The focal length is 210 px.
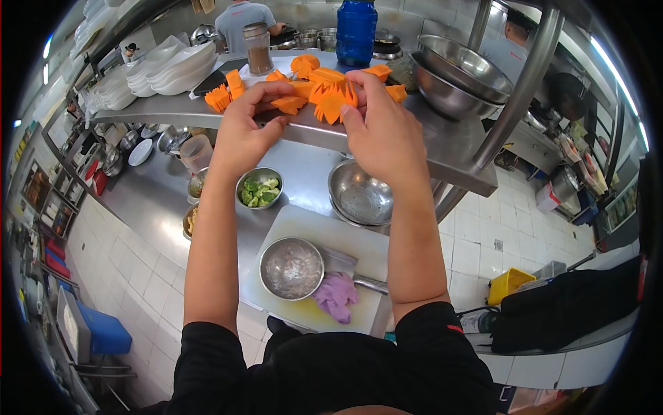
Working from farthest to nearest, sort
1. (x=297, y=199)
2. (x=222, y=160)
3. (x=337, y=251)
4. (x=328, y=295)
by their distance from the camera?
(x=297, y=199), (x=337, y=251), (x=328, y=295), (x=222, y=160)

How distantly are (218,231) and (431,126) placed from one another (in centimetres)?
32.0

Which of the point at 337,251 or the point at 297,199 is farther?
the point at 297,199

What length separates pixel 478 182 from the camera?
23.0 cm

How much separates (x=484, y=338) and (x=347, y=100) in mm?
1439

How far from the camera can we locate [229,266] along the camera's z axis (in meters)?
0.261

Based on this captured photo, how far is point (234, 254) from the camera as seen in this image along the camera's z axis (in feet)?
0.904

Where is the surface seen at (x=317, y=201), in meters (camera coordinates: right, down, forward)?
(-0.043, -0.021, 0.767)

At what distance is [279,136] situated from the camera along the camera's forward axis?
0.769 ft

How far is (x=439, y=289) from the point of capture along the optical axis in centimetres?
27.1

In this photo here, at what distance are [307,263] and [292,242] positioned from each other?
0.083 metres

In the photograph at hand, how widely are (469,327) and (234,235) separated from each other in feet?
4.438

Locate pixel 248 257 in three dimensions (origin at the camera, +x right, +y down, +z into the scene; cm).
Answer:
(-25.6, 16.0, 62.3)

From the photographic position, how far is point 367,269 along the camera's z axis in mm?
575

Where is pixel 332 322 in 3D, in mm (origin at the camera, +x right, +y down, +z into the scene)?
(7, 322, 529)

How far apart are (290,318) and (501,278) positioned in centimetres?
156.5

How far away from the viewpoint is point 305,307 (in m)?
0.539

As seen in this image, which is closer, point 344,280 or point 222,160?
point 222,160

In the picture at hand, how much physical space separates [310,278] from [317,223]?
173 millimetres

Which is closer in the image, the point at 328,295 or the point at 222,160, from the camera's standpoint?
the point at 222,160

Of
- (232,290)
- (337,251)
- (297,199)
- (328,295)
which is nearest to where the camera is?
(232,290)

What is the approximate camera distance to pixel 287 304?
21.39 inches

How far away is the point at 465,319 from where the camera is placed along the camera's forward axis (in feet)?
3.389
